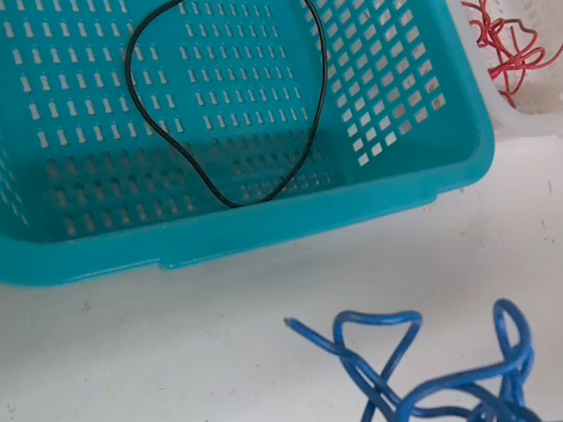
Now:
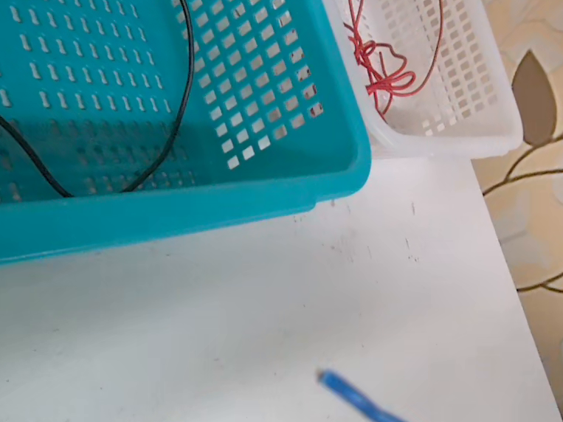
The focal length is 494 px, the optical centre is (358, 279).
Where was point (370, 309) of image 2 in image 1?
[502, 293]
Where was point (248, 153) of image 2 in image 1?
[376, 150]
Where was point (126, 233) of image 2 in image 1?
[270, 235]
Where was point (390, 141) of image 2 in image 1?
[515, 123]
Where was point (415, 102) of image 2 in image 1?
[551, 73]
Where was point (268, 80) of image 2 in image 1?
[393, 78]
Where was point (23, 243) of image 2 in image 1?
[195, 249]
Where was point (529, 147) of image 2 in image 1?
out of view
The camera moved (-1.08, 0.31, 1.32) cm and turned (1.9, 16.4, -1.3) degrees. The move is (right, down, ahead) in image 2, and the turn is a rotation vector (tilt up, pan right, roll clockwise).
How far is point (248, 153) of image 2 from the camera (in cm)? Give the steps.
In image 1: (376, 150)
Lens distortion: small, but non-square pixels can throw off triangulation
Estimated depth ≈ 31.1 cm
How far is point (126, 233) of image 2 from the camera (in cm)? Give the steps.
In image 1: (270, 235)
Lens distortion: small
With the camera's turn undone = (270, 235) rotated by (-1.9, -16.4, 1.3) degrees = (113, 244)
Parallax in x = 113 - 126 = -13 px
Pixels from centre = 113 - 358 = -245 px
Depth = (focal length × move right - pixels from centre × move ahead) / parallax = (494 × (-1.08) - (-245) × 1.32) / (-13) = (-533.52 - (-323.4)) / (-13) = -210.12 / (-13) = 16.2 cm
